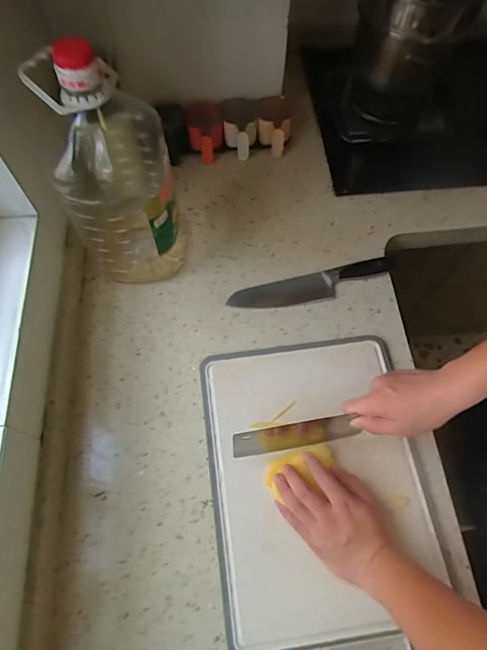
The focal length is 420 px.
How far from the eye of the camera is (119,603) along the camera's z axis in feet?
1.69

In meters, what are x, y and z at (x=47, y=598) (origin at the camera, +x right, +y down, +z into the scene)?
(-0.233, 0.326, 0.496)

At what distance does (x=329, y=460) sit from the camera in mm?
568

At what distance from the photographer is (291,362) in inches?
24.93

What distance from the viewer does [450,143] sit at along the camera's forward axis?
82.5 centimetres

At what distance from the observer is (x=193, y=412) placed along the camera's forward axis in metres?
0.61

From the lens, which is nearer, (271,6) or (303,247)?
(303,247)

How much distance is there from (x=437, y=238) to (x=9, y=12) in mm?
847

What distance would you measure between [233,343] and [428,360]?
3.462ft

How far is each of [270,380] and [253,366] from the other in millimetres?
33

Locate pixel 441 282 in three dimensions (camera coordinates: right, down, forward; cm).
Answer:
(56.8, -12.2, 119.6)

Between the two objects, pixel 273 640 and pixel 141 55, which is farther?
pixel 141 55

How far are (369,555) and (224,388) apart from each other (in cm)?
27.7

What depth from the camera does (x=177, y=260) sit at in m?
0.72

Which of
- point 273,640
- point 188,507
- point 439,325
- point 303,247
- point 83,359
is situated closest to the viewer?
point 273,640

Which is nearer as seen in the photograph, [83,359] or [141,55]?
[83,359]

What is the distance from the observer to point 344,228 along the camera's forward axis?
753 millimetres

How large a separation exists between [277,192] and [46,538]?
66.4cm

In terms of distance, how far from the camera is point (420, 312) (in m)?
1.32

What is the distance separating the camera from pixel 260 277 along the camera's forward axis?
71.3 centimetres

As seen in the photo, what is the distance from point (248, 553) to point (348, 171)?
0.77 meters

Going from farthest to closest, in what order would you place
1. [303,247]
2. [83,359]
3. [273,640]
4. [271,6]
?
[271,6] > [303,247] > [83,359] > [273,640]

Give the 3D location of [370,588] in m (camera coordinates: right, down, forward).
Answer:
(0.142, 0.295, 0.467)
